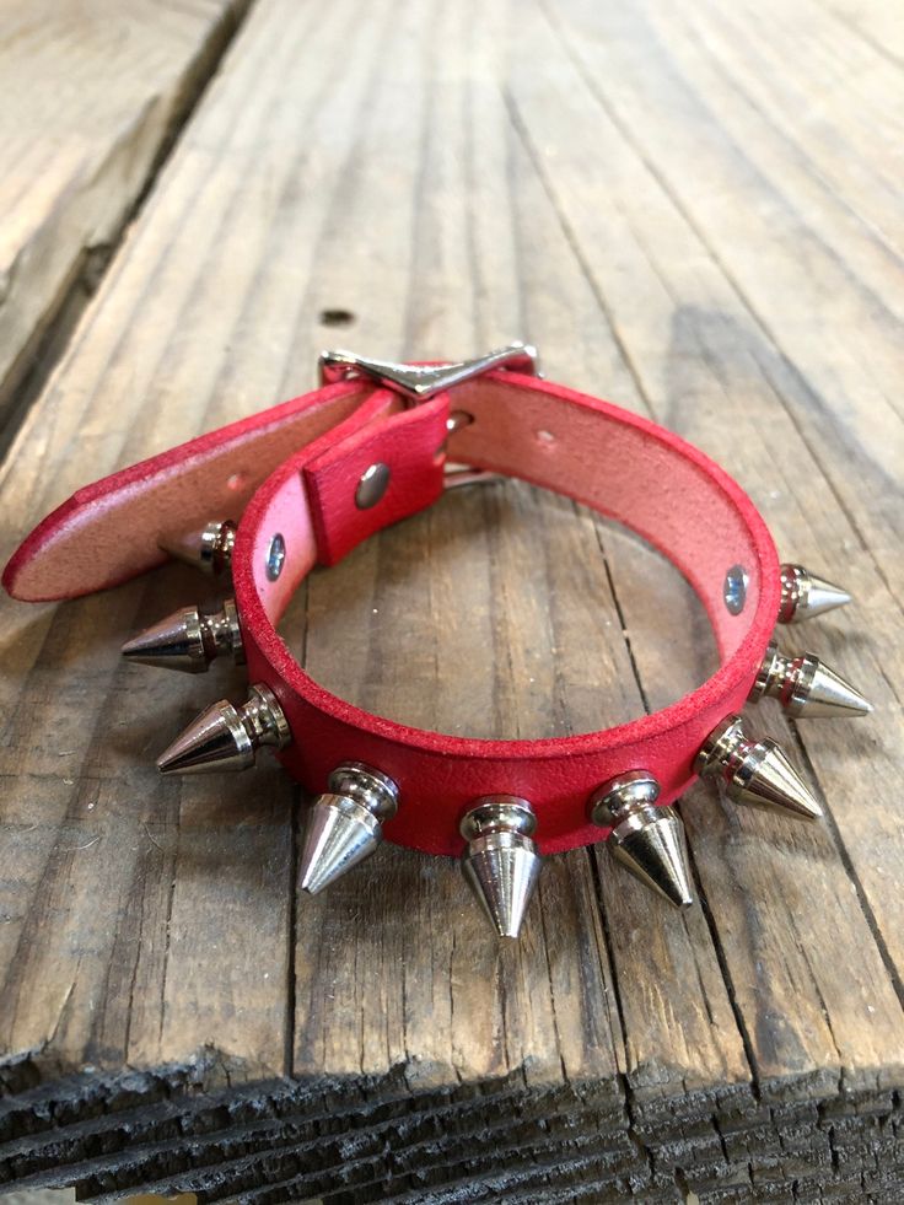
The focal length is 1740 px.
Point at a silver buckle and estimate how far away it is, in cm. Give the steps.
Location: (424, 375)
Endpoints: (321, 375), (537, 365)
Size in pixels = sqrt((537 - 321)**2 + (375 - 365)**2) = 216 px
Real size ~ 3.0 cm
Depth = focal length * real size / size in pixels = 1740 * 3.0 / 216 = 24.2 cm
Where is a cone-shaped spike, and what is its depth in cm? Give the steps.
Location: (501, 859)
Endpoints: (496, 795), (507, 936)
Size in pixels = sqrt((507 - 496)**2 + (936 - 795)**2) = 141 px
Real size ~ 1.6 cm
Depth = focal length * real size / size in pixels = 1740 * 1.6 / 141 = 19.7 cm
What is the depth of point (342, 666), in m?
0.223
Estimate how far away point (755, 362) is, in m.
0.280
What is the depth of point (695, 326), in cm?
28.9
